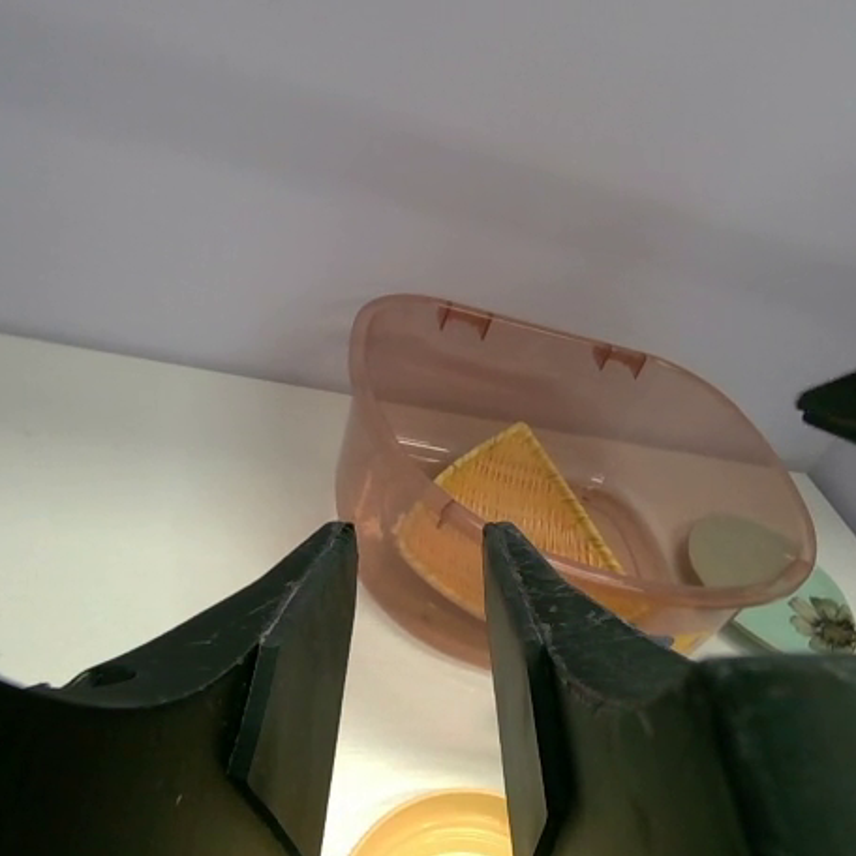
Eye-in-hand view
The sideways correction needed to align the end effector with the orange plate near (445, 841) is 0.7 centimeters to the right.
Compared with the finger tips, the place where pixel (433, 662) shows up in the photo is lower.
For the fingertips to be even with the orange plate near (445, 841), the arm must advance 1.6 centimeters.
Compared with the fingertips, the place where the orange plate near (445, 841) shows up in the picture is lower.
